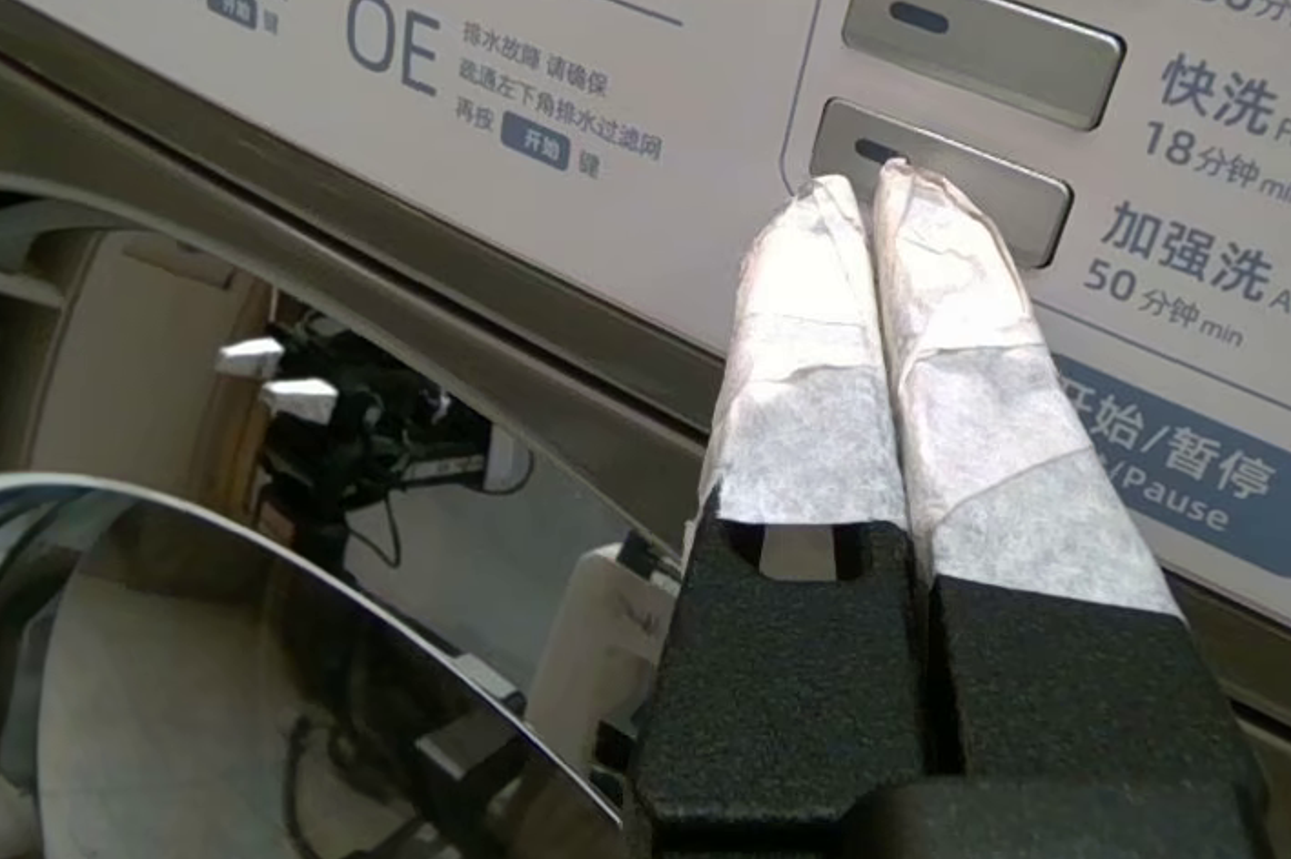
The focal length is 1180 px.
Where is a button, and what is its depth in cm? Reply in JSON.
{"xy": [982, 42], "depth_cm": 12.5}
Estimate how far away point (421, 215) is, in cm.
17.0
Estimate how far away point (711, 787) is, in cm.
6.7
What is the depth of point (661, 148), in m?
0.147
